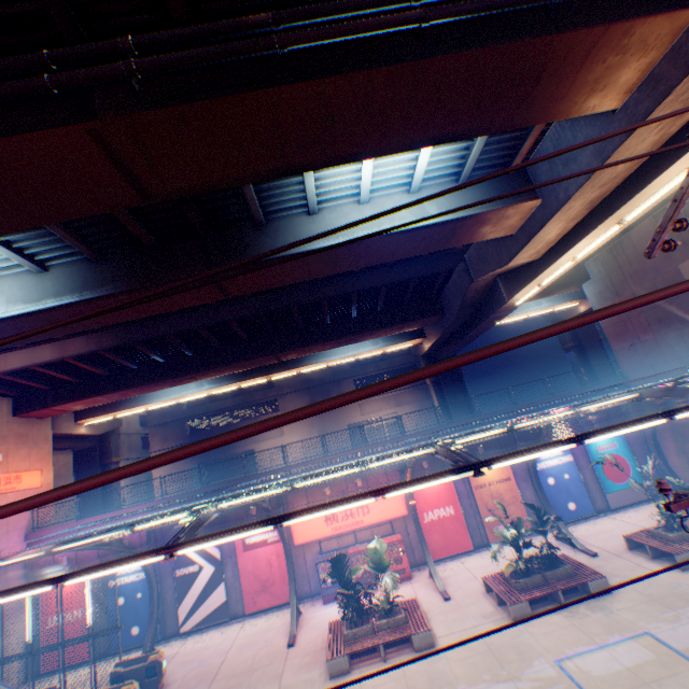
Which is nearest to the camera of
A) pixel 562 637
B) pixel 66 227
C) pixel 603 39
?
pixel 603 39

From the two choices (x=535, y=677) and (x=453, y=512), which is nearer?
(x=535, y=677)

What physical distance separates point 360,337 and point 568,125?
1528 centimetres

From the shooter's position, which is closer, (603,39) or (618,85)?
(603,39)

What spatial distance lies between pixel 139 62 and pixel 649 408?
28.3 meters

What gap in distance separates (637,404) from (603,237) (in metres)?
15.3

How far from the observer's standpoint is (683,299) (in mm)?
17750

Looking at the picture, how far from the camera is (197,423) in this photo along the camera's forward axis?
42.5m

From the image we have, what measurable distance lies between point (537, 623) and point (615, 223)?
1419 centimetres

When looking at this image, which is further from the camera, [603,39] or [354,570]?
[354,570]

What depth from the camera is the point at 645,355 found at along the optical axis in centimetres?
2056

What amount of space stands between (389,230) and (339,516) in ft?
65.3

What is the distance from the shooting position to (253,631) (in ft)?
55.8

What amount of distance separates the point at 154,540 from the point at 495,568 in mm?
17950

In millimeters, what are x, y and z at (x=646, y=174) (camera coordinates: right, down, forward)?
(8355, -4691, 9531)

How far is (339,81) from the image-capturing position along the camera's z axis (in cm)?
615

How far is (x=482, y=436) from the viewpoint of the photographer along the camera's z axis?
11.1 metres

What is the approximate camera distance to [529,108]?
781 centimetres

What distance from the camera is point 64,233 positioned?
958 centimetres

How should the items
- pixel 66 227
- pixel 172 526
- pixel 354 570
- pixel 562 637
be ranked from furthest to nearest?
pixel 172 526 > pixel 354 570 > pixel 562 637 > pixel 66 227

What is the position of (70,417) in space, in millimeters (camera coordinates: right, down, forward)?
(-20330, 5392, 25562)

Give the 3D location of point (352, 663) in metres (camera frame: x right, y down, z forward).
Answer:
(0.30, 11.76, 12.70)

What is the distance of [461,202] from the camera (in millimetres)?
11703
